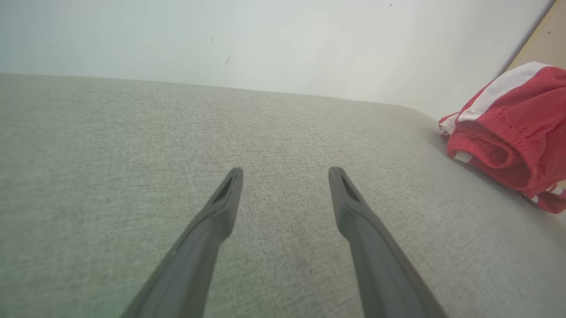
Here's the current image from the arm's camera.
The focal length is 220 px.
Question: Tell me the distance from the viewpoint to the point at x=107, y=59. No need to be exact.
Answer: 351 mm

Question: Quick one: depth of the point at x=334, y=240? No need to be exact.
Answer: 131 mm

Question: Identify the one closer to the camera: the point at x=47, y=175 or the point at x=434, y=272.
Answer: The point at x=47, y=175

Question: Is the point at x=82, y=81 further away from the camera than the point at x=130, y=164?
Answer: Yes

